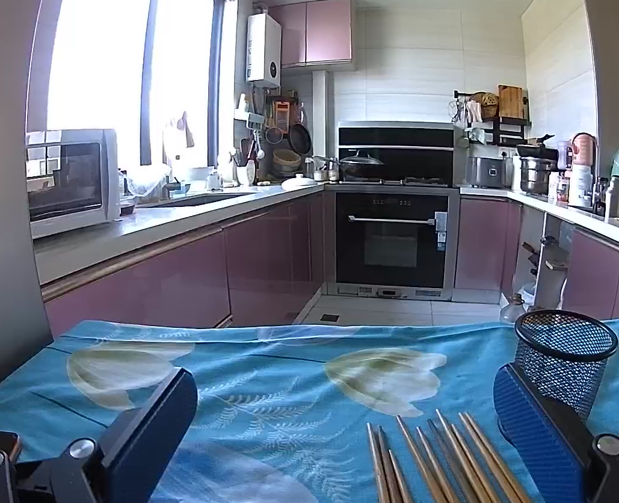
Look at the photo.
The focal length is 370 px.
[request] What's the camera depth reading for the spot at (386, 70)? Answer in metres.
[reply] 2.70 m
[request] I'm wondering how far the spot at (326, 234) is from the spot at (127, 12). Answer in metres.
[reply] 1.87 m
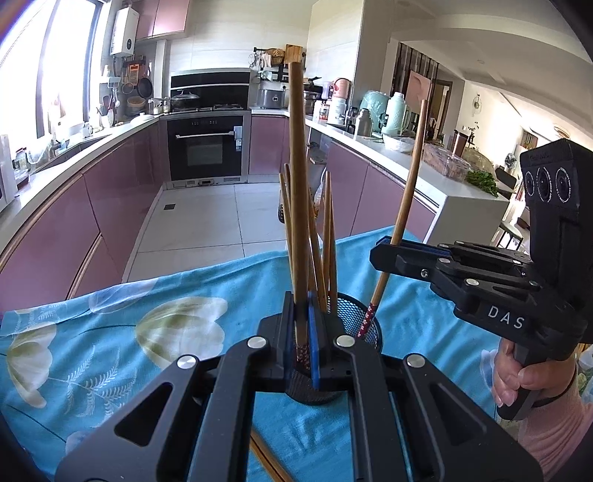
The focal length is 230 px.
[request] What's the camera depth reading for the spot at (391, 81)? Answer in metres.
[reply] 2.53 m
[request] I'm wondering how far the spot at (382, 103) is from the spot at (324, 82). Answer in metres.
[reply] 0.63 m
